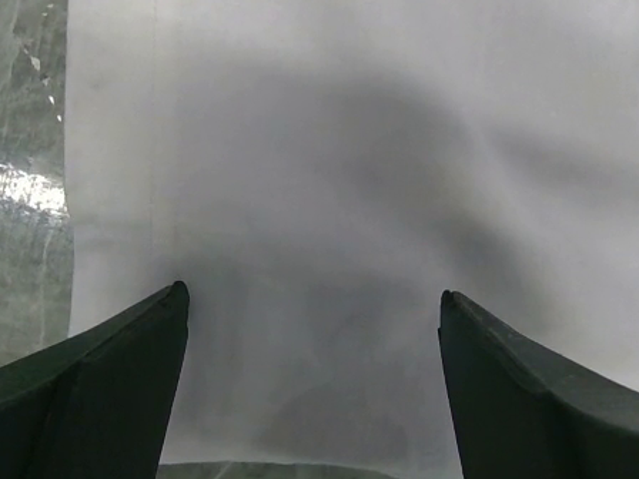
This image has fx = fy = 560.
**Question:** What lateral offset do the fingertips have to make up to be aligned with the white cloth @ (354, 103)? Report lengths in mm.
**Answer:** right by 11

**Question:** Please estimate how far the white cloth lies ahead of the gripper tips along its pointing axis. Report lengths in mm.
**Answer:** 39

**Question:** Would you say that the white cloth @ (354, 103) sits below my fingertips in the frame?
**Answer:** no

